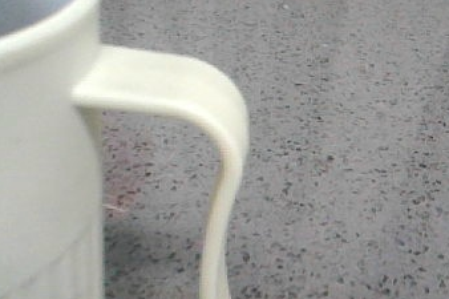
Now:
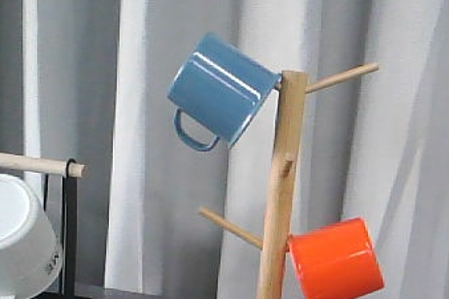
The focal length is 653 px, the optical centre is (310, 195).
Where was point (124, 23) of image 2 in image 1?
out of view
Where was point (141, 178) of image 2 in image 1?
out of view
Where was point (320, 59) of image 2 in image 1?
out of view
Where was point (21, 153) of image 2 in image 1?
out of view
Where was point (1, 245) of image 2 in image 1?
out of view
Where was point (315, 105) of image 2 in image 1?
out of view
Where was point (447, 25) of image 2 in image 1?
out of view
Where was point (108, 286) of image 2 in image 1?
out of view
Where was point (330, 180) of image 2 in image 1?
out of view
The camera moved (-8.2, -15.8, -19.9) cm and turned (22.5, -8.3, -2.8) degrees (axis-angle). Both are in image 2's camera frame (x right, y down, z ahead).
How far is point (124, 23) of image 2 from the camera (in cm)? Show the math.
Same point in image 1: out of view, so can't triangulate
Estimated depth: about 69.1 cm
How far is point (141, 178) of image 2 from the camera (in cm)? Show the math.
Same point in image 1: out of view, so can't triangulate
Estimated depth: about 72.7 cm
